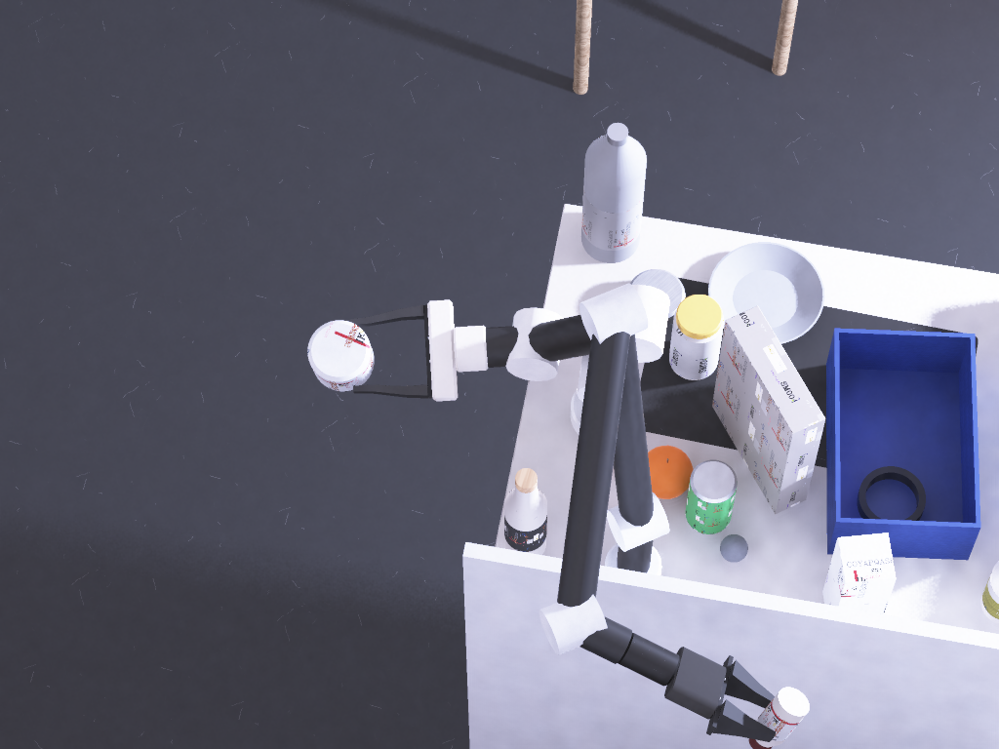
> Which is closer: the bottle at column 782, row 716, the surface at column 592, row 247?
The bottle at column 782, row 716.
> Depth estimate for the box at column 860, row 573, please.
12.5 feet.
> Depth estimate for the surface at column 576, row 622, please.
11.4 feet.
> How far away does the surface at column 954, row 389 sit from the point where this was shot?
13.6 feet.
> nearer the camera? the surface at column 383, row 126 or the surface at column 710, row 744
The surface at column 710, row 744.
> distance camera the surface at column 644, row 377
13.7 feet.
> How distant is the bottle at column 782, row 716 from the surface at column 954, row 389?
2.7 feet.
